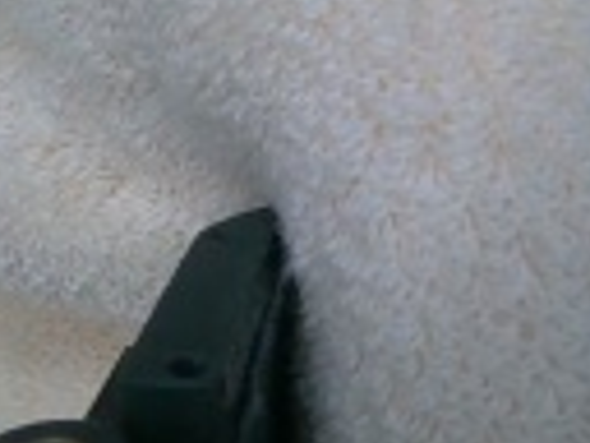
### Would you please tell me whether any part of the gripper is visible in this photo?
Yes, it is.

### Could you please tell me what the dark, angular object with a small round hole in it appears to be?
A gripper finger

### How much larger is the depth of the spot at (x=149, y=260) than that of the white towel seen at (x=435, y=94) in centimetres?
6.3 centimetres

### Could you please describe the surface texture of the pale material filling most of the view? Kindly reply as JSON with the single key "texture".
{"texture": "fuzzy and nubbly"}

